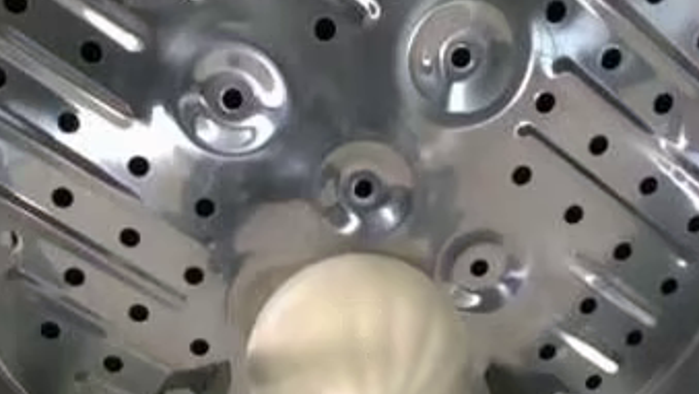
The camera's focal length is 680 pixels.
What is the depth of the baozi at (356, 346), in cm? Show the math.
Real size ≈ 8.0 cm
Opposite edges: (246, 346), (469, 346)
Size in the image = 469 − 246 = 223 px
Distance = focal length × real size ÷ size in the image = 680 × 8.0 ÷ 223 = 24.4 cm
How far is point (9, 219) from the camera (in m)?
0.218
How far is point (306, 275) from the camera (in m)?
0.218
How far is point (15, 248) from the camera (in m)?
0.222
